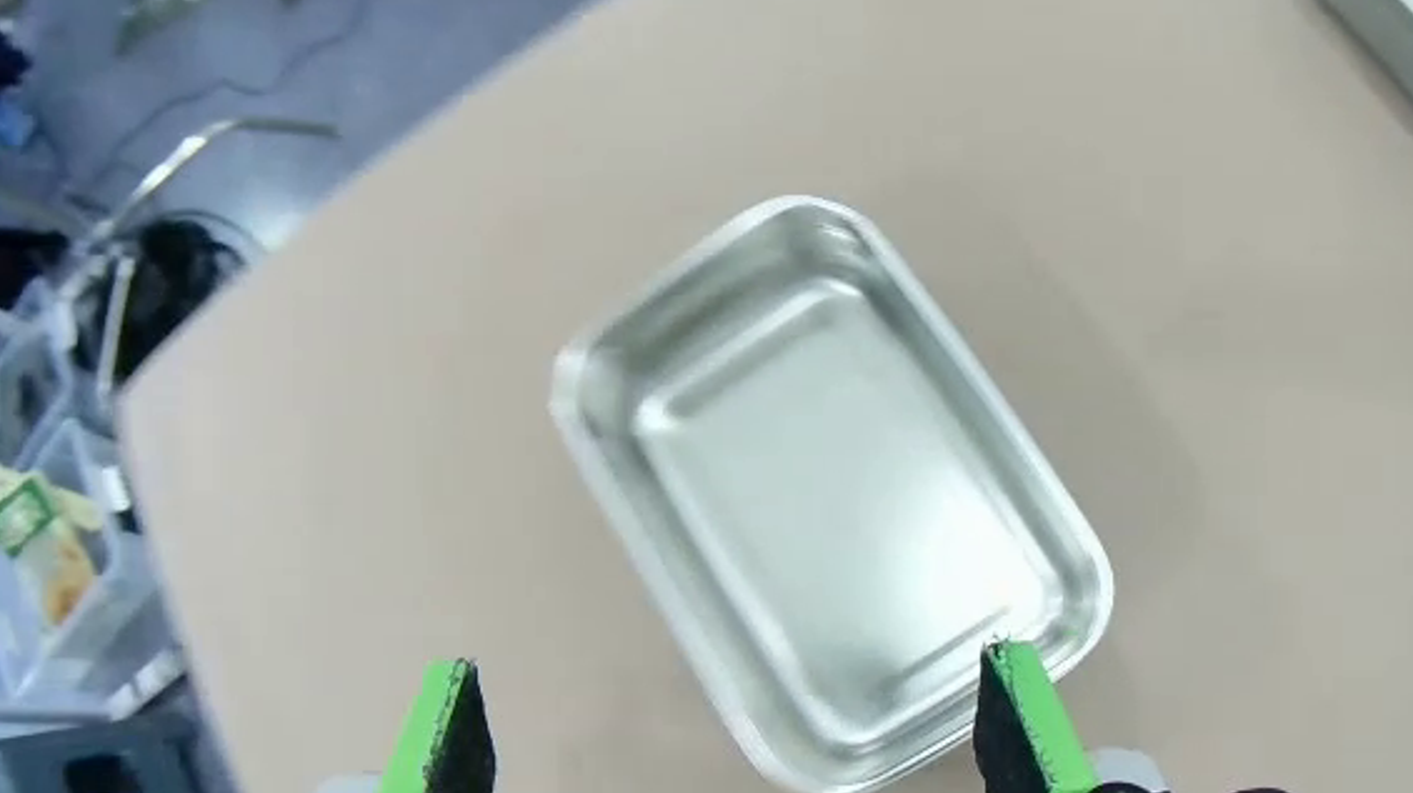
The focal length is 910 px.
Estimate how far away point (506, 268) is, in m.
0.40
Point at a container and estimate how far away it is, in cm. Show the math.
Pixel: (836, 509)
Edges: (661, 605), (992, 384)
Span in pixels = sqrt((992 - 661)**2 + (605 - 384)**2) = 398 px
Physical span ~ 13.8 cm
Depth = focal length * physical span / span in pixels = 910 * 13.8 / 398 = 31.6 cm
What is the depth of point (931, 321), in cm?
31.0
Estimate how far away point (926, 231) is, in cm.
35.6
